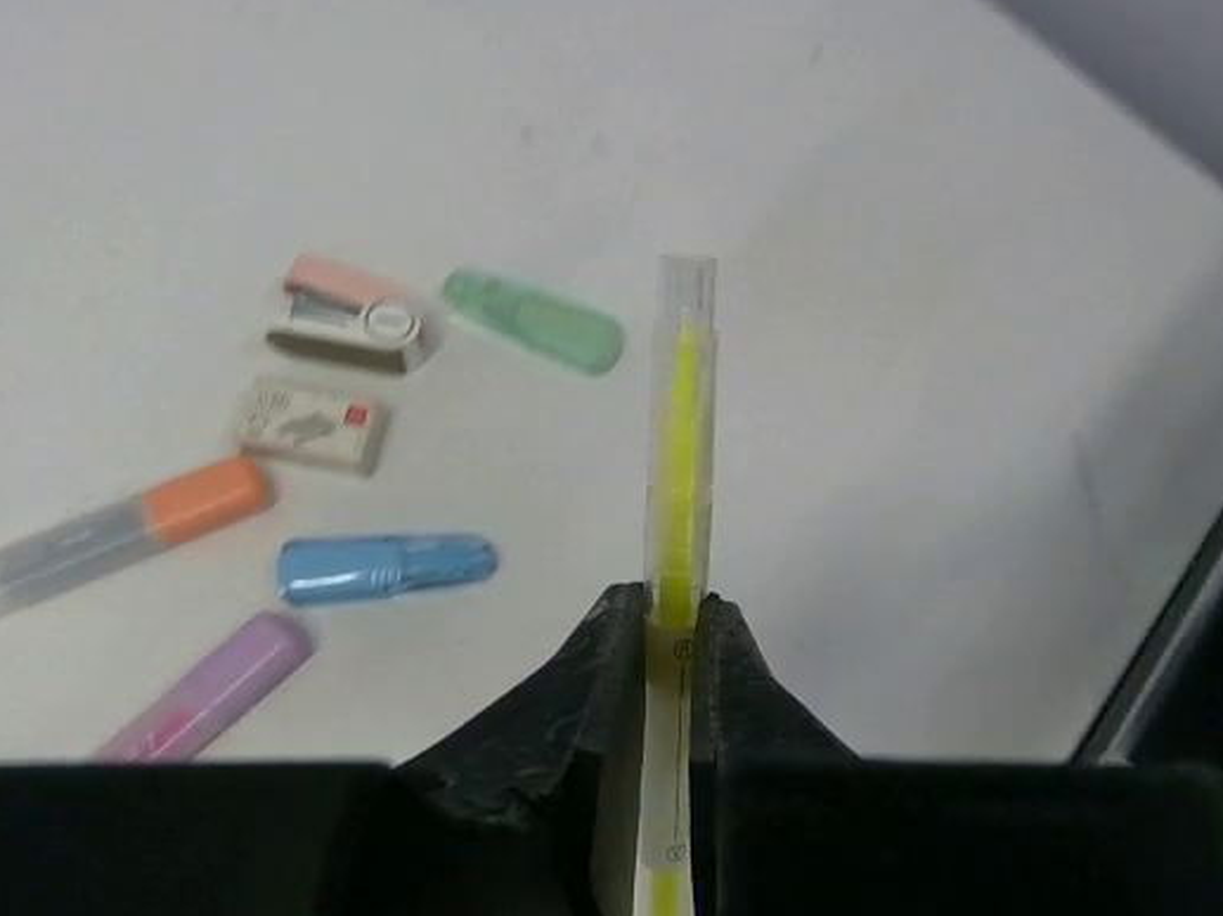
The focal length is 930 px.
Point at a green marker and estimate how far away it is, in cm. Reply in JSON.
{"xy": [576, 337], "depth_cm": 43.1}
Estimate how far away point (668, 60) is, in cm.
50.9
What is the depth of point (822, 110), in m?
0.52
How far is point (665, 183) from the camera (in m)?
0.48
